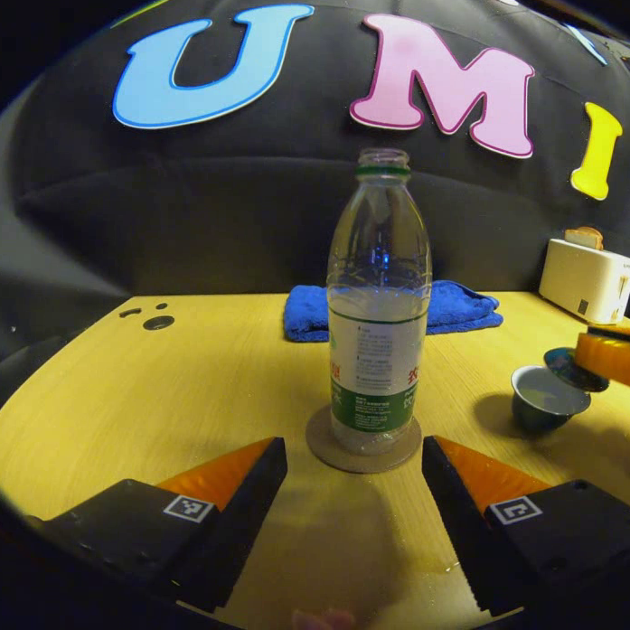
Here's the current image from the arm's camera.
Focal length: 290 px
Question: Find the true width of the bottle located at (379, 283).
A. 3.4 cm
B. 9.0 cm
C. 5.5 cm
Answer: C

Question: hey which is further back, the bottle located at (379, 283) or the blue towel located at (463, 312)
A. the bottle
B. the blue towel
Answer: B

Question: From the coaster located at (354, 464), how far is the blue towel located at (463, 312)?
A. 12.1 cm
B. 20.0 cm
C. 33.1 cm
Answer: C

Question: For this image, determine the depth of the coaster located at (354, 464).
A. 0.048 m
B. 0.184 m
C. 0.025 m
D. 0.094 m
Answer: B

